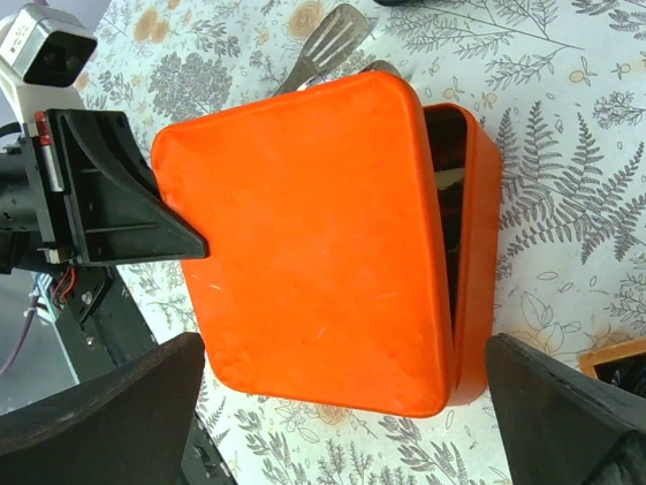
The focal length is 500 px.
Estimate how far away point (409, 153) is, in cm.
23.7
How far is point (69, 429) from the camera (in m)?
0.08
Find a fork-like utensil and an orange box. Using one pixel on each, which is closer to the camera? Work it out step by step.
Fork-like utensil: pixel (340, 33), depth ≈ 44.1 cm
Orange box: pixel (296, 173), depth ≈ 27.2 cm
Depths: 27.2 < 44.1
Answer: orange box
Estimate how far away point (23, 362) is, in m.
0.65
